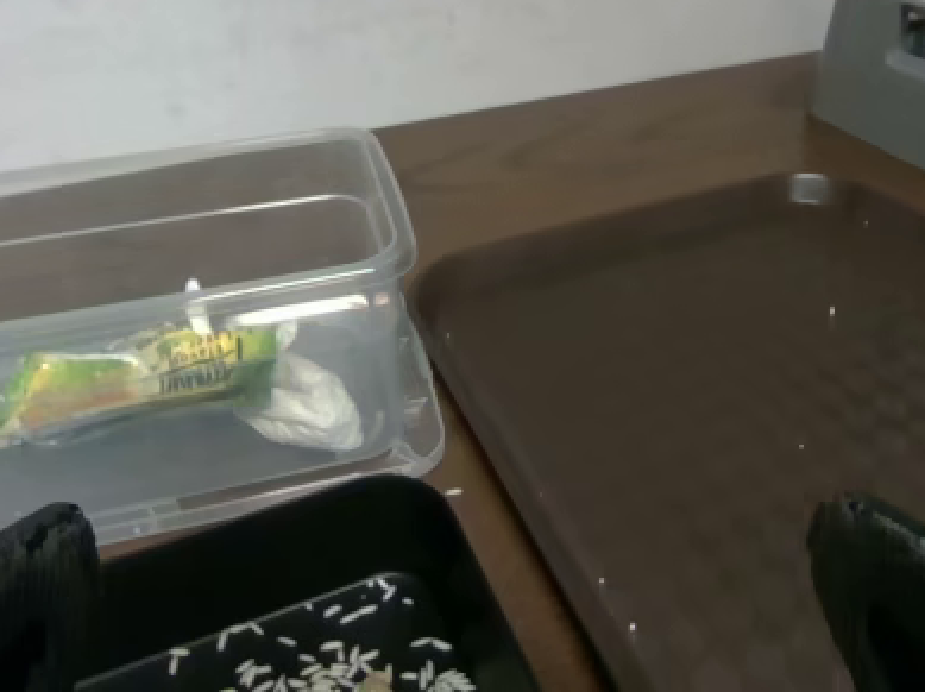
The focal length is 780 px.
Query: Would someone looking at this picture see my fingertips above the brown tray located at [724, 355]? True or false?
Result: False.
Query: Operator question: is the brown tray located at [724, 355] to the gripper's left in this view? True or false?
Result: False.
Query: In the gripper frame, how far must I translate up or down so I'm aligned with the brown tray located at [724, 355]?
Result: 12.6 centimetres down.
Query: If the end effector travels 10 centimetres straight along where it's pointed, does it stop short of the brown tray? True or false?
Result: True.
